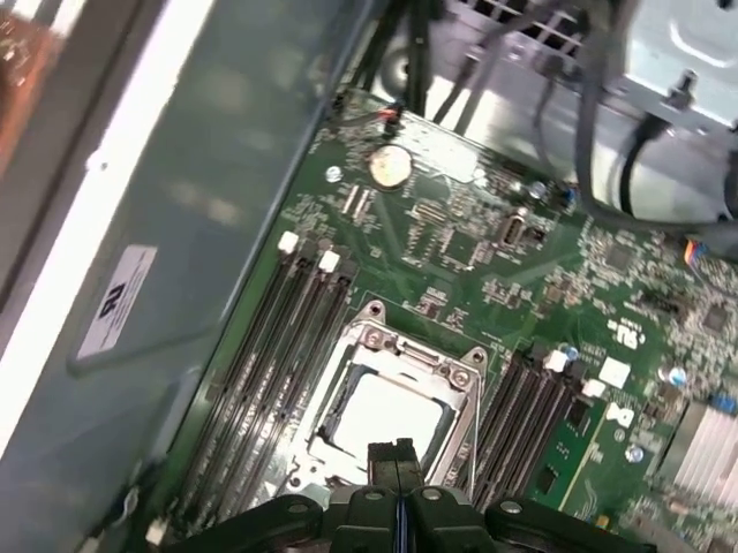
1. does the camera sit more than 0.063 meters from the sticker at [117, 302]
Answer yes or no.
Yes
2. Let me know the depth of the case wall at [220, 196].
0.151 meters
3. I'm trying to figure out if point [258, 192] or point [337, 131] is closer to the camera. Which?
Point [258, 192]
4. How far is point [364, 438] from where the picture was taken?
0.217 meters
